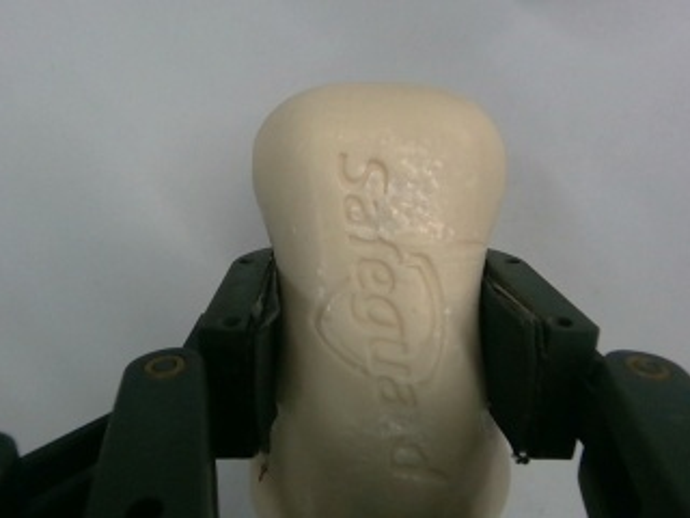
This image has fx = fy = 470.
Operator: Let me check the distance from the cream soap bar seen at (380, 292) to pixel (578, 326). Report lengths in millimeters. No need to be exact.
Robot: 30 millimeters
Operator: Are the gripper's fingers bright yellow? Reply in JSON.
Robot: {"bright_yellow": false, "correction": "The gripper's fingers are dark, nearly black."}
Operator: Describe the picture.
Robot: A dark two-fingered gripper holds a cream-coloured bar of Safeguard soap against a plain pale grey background.
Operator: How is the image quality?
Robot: Slightly soft and dim
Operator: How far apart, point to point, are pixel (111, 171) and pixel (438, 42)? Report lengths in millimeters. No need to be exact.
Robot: 123 millimeters
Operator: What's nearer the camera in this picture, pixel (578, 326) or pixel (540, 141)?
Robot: Pixel (578, 326)
